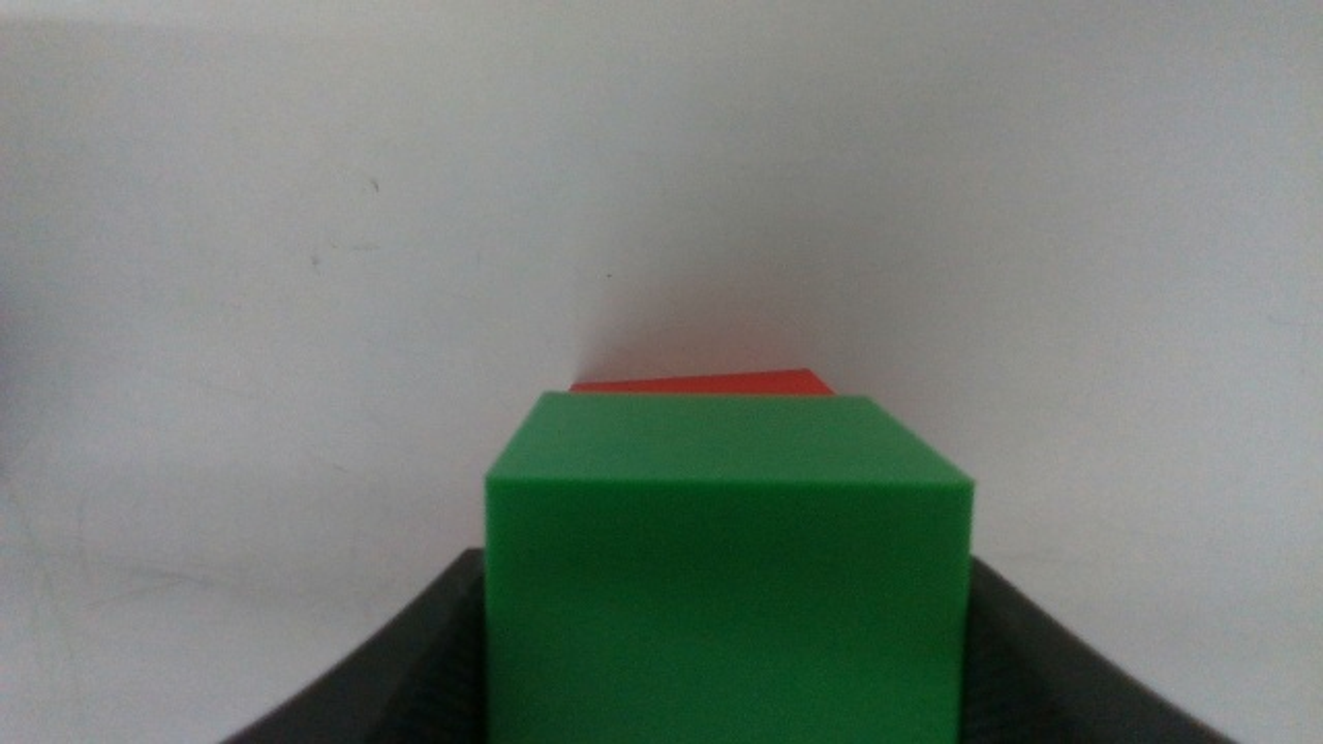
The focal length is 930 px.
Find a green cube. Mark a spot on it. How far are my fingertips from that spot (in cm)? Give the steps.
Where the fingertips would meet: pixel (713, 618), depth ~ 11.9 cm
Green cube: pixel (728, 534), depth ~ 10.8 cm
Ahead = object depth - fingertip depth = 10.8 - 11.9 = -1.1 cm
Right of the fingertips ~ 0.1 cm
Down from the fingertips ~ -1.2 cm
Total distance = sqrt(ahead**2 + right**2 + down**2) = sqrt((-1.1)**2 + 0.1**2 + (-1.2)**2) = 1.6 cm
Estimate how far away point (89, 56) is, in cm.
18.9
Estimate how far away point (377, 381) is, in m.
0.198
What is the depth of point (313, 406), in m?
0.199
